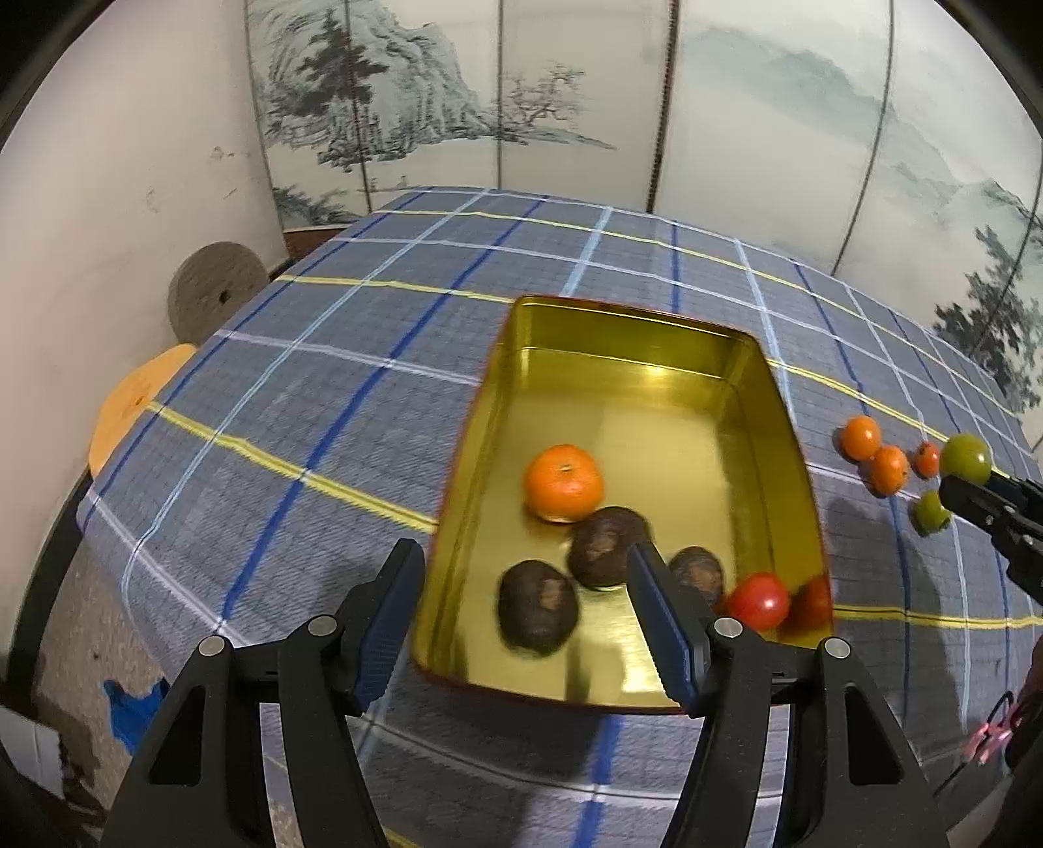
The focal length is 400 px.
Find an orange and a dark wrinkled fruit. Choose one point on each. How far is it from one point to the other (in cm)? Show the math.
Orange: at (562, 478), depth ≈ 18.9 cm
Dark wrinkled fruit: at (538, 596), depth ≈ 15.5 cm
Offset in the image plane ≈ 4.7 cm
Depth offset = 18.9 − 15.5 = 3.4 cm
Total distance = √(offset in the image plane² + depth offset²) = √(4.7² + 3.4²) = 5.8 cm
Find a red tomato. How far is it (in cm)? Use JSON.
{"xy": [758, 602], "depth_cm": 15.3}
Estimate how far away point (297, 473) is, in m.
0.223
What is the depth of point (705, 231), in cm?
50.7
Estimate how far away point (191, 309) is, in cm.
100.7
